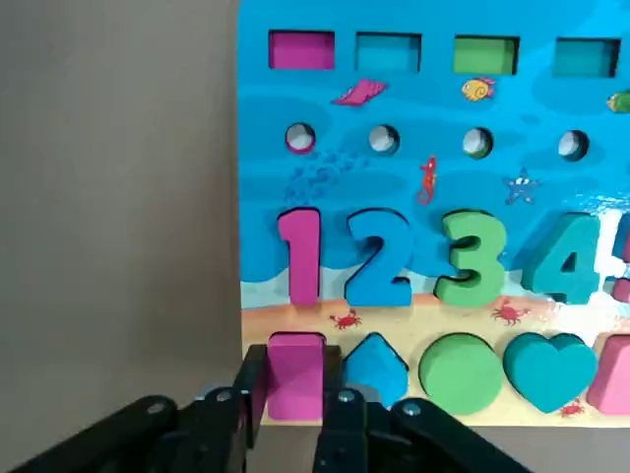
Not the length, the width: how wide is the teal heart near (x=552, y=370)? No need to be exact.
3 cm

